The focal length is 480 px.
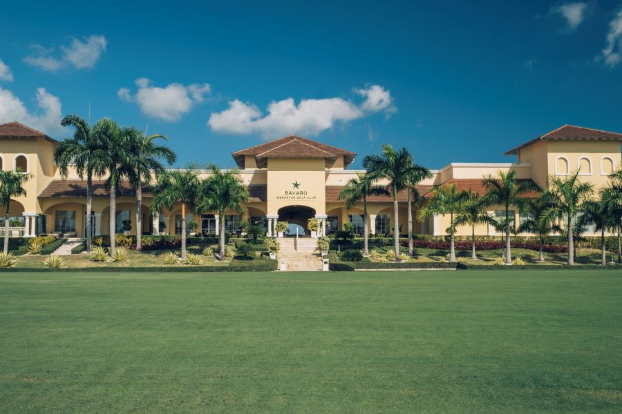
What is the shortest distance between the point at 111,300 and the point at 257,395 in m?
8.36

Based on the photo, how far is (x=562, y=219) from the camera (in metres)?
31.4

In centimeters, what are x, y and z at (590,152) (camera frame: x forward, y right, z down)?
(4025, 2350, -456)

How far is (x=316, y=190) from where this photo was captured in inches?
1615

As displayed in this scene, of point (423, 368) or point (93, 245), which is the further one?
point (93, 245)

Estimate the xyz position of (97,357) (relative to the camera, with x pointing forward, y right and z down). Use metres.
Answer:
(7.21, -3.22, 2.26)

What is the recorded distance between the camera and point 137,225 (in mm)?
35406

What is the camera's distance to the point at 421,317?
34.1 ft

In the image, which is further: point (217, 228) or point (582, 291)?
point (217, 228)

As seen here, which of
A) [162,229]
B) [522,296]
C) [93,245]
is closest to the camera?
[522,296]

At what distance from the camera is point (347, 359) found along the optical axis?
23.5 ft

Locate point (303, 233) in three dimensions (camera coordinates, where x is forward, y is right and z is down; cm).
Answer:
(4900, -74, 272)

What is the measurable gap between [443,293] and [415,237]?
25.7 metres

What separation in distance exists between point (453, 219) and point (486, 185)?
323cm

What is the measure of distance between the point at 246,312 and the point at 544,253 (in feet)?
103

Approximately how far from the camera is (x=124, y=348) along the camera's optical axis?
7.74 m

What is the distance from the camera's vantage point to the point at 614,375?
6.58 m

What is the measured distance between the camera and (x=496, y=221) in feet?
110

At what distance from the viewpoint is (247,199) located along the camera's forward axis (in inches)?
1286

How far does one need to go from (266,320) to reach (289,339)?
5.68 ft

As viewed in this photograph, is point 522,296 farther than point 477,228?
No

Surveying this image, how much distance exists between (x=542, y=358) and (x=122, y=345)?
21.9ft

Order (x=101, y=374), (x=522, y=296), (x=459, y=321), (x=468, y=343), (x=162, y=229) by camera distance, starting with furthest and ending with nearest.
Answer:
(x=162, y=229) → (x=522, y=296) → (x=459, y=321) → (x=468, y=343) → (x=101, y=374)
